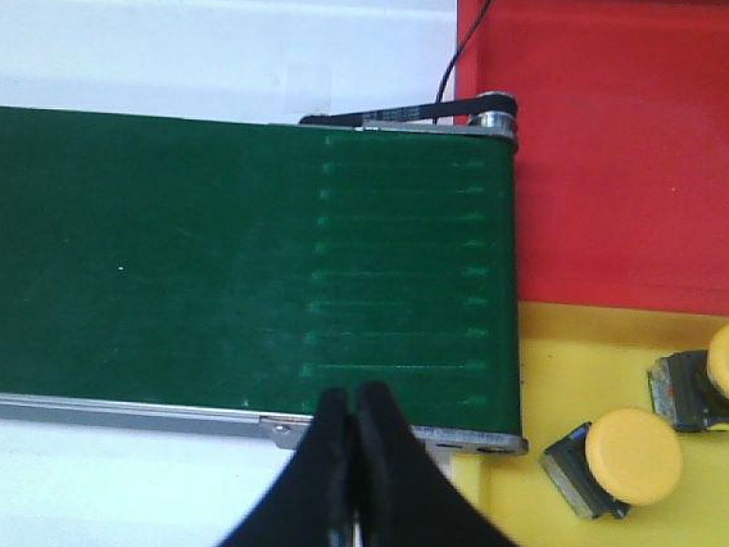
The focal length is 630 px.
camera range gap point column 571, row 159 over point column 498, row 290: 10.4 centimeters.
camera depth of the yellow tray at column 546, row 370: 34.4 centimeters.
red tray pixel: column 610, row 139
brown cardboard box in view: False.
